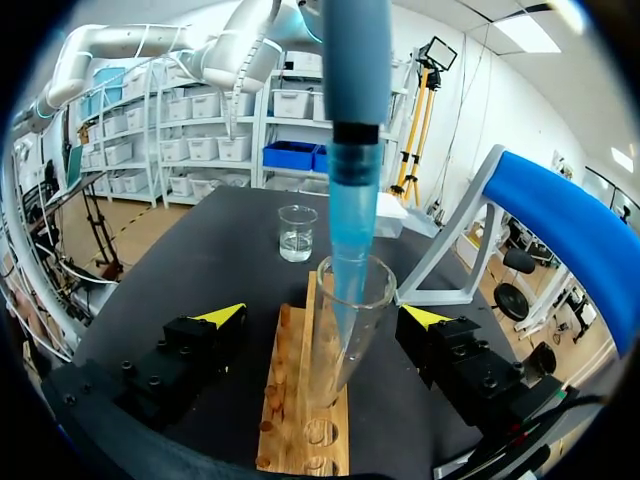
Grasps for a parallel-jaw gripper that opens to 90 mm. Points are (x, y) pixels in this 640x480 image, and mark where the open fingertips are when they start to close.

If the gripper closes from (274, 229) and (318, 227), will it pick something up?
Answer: Yes

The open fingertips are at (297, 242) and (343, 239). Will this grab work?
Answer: No

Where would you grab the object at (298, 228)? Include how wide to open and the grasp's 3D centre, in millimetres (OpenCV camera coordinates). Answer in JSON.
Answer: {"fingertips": [[272, 227], [321, 230]], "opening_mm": 86, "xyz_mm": [-48, -9, 363]}

